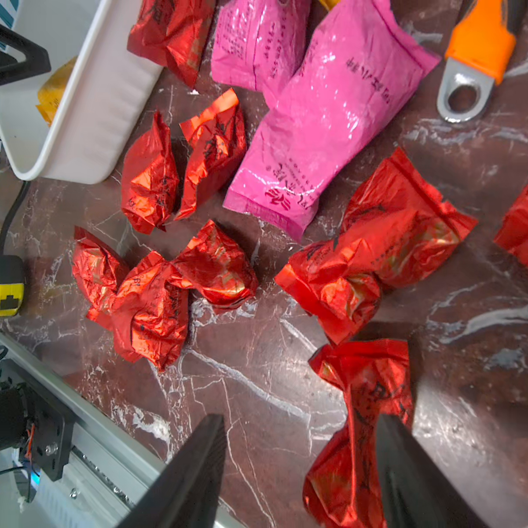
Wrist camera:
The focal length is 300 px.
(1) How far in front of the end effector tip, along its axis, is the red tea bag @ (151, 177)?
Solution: Around 18 centimetres.
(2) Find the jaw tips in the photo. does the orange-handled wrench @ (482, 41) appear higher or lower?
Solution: Higher.
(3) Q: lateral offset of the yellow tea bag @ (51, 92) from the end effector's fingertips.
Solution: 24 centimetres to the left.
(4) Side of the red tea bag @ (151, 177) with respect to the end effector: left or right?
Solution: Left.
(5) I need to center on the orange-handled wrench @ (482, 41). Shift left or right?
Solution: Right.
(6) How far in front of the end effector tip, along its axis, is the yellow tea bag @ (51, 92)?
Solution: Around 26 centimetres.
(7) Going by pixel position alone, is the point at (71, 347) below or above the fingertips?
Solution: Above.
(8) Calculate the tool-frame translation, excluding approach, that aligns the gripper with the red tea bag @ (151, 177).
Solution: 12 centimetres to the left; 4 centimetres up.
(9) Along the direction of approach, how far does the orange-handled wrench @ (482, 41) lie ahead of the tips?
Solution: Around 10 centimetres.
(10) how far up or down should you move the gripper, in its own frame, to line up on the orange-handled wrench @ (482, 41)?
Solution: 11 centimetres up.
